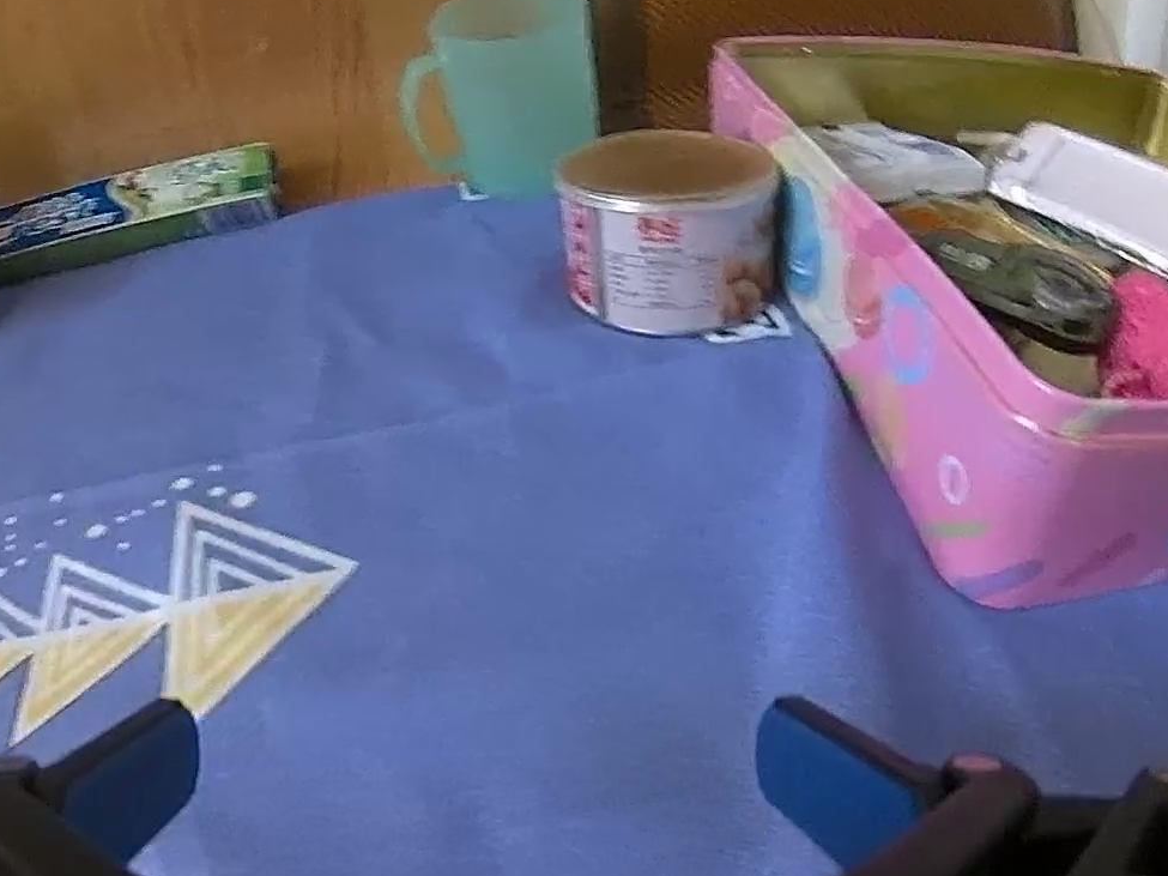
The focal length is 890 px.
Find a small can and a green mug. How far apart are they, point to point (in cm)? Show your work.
Small can: pixel (670, 218), depth ~ 27.7 cm
Green mug: pixel (510, 56), depth ~ 37.4 cm
Gap across the image ~ 12.1 cm
Depth gap = 37.4 - 27.7 = 9.7 cm
Distance = sqrt(gap across the image**2 + depth gap**2) = sqrt(12.1**2 + 9.7**2) = 15.5 cm
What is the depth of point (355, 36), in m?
0.444
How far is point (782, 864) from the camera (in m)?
0.160
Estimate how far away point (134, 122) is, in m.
0.451
